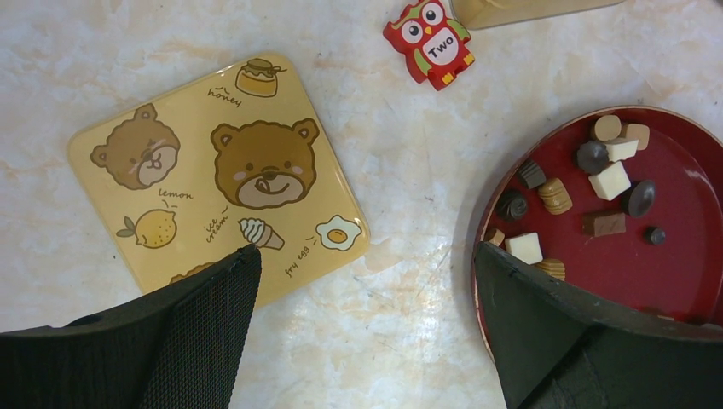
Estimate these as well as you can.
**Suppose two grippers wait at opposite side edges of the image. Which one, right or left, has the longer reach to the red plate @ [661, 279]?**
Left.

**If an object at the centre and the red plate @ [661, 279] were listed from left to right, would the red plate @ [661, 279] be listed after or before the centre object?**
After.

